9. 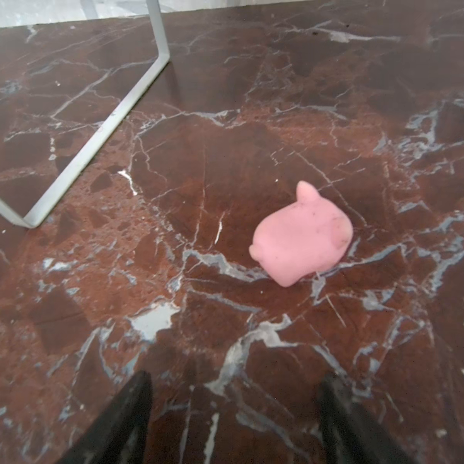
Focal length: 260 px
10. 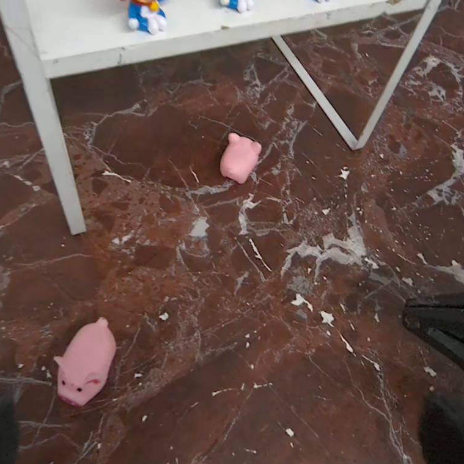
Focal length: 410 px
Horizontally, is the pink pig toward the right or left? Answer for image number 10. left
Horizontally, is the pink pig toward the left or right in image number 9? right
